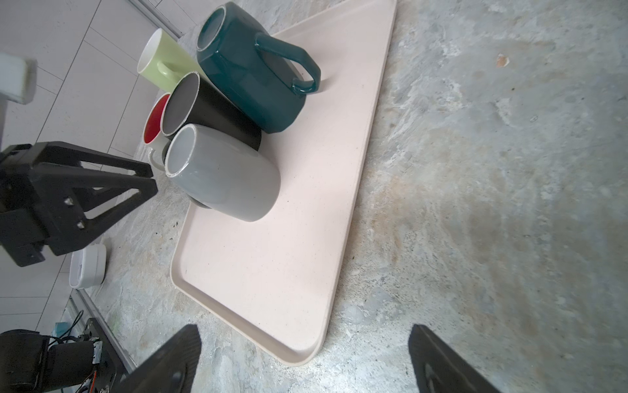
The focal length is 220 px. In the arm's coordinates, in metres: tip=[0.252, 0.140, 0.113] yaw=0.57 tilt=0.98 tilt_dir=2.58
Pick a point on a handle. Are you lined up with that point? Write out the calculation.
Handle: at (267, 44)
Where the gripper would land if lowered vertically: (376, 321)
Offset right in the picture ≈ -0.055 m
Offset up in the picture ≈ 0.237 m
Picture right, in the arm's axes = (cos(yaw), sin(yaw)) = (cos(0.57), sin(0.57)) = (0.842, 0.540)
Picture up, in the arm's axes = (-sin(yaw), cos(yaw)) = (-0.540, 0.842)
Move = offset right × picture right + offset up × picture up = -0.055 × (0.842, 0.540) + 0.237 × (-0.540, 0.842) = (-0.174, 0.170) m
New position = tip + move = (0.252, 0.140) + (-0.174, 0.170) = (0.078, 0.310) m
Length of the move = √((-0.174)² + 0.170²) = 0.243 m
Lined up (within 0.02 m)? 0.243 ≥ 0.02, so no
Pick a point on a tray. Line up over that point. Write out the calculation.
Tray: at (260, 271)
Where the gripper would land if lowered vertically: (376, 321)
Offset right in the picture ≈ -0.127 m
Offset up in the picture ≈ 0.045 m
Picture right, in the arm's axes = (cos(yaw), sin(yaw)) = (cos(0.57), sin(0.57)) = (0.842, 0.540)
Picture up, in the arm's axes = (-sin(yaw), cos(yaw)) = (-0.540, 0.842)
Move = offset right × picture right + offset up × picture up = -0.127 × (0.842, 0.540) + 0.045 × (-0.540, 0.842) = (-0.131, -0.031) m
New position = tip + move = (0.252, 0.140) + (-0.131, -0.031) = (0.121, 0.109) m
Length of the move = √((-0.131)² + (-0.031)²) = 0.135 m
Lined up already (within 0.02 m)? 0.135 ≥ 0.02, so no
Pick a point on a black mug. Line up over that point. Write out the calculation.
Black mug: at (197, 105)
Where the gripper would land if lowered vertically: (376, 321)
Offset right in the picture ≈ -0.146 m
Offset up in the picture ≈ 0.203 m
Picture right, in the arm's axes = (cos(yaw), sin(yaw)) = (cos(0.57), sin(0.57)) = (0.842, 0.540)
Picture up, in the arm's axes = (-sin(yaw), cos(yaw)) = (-0.540, 0.842)
Move = offset right × picture right + offset up × picture up = -0.146 × (0.842, 0.540) + 0.203 × (-0.540, 0.842) = (-0.233, 0.092) m
New position = tip + move = (0.252, 0.140) + (-0.233, 0.092) = (0.019, 0.232) m
Length of the move = √((-0.233)² + 0.092²) = 0.251 m
Lined up already (within 0.02 m)? 0.251 ≥ 0.02, so no
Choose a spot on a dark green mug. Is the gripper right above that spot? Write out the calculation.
Dark green mug: at (240, 56)
Where the gripper would land if lowered vertically: (376, 321)
Offset right in the picture ≈ -0.079 m
Offset up in the picture ≈ 0.227 m
Picture right, in the arm's axes = (cos(yaw), sin(yaw)) = (cos(0.57), sin(0.57)) = (0.842, 0.540)
Picture up, in the arm's axes = (-sin(yaw), cos(yaw)) = (-0.540, 0.842)
Move = offset right × picture right + offset up × picture up = -0.079 × (0.842, 0.540) + 0.227 × (-0.540, 0.842) = (-0.189, 0.148) m
New position = tip + move = (0.252, 0.140) + (-0.189, 0.148) = (0.063, 0.288) m
Length of the move = √((-0.189)² + 0.148²) = 0.240 m
Lined up (within 0.02 m)? 0.240 ≥ 0.02, so no
